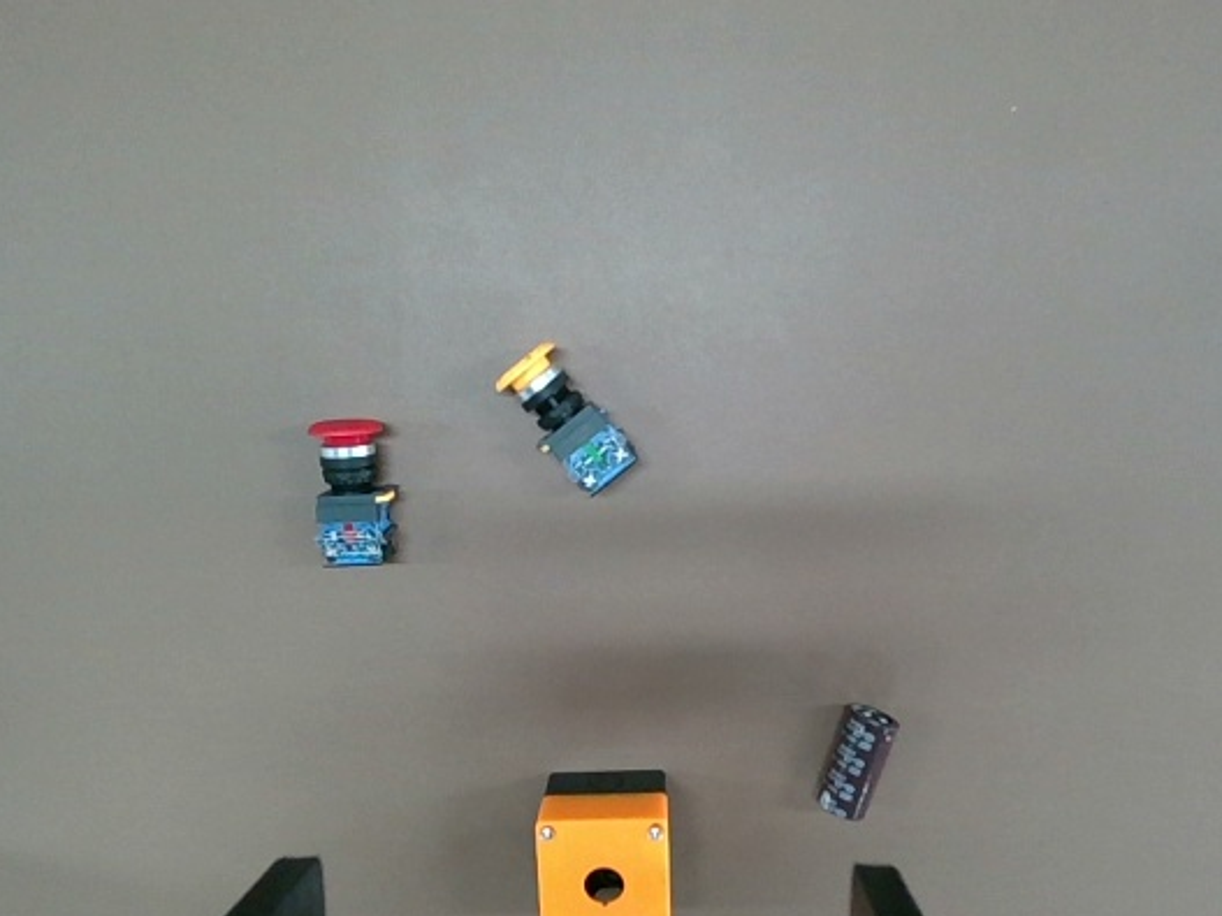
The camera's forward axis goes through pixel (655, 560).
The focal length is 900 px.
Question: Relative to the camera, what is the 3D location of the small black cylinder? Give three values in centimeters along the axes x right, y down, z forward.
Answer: (11.6, 11.6, 51.6)

